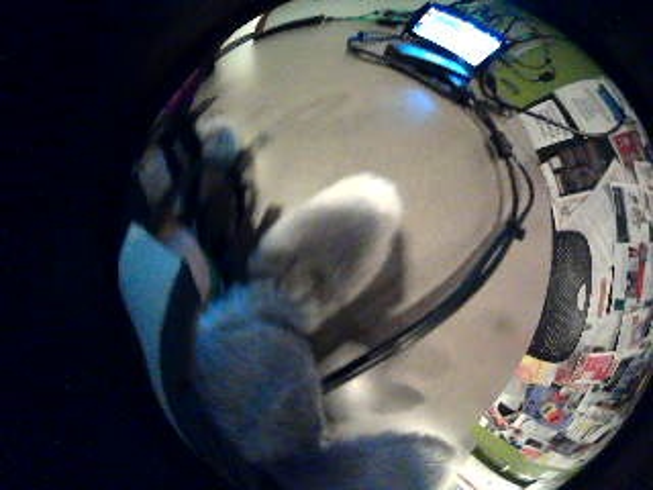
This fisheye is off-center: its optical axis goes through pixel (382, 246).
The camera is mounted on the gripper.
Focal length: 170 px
Quick one: depth of point (474, 364)? Report lengths in mm.

91 mm

Report the point-to-point distance between point (462, 360) and point (352, 241). Report lengths in mm.

111 mm

Range to point (352, 241)? Report lengths in mm.

85 mm

